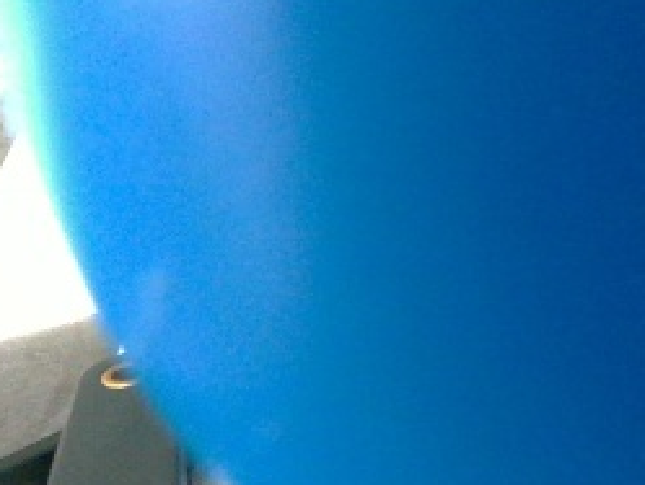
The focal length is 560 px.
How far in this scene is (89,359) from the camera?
432 mm

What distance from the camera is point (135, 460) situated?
0.242 ft

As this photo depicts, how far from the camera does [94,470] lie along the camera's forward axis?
7.2 cm

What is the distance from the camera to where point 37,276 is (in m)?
1.194

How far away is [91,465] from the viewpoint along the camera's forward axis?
2.89 inches

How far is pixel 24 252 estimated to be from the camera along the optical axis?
48.70 inches

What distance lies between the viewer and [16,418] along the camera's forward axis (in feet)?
1.312
